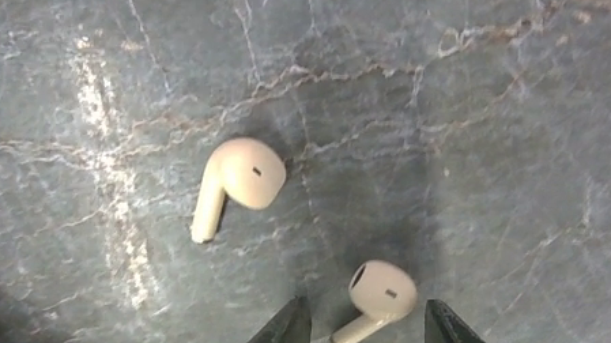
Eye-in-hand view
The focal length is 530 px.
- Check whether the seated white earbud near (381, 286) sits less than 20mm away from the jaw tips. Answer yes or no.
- yes
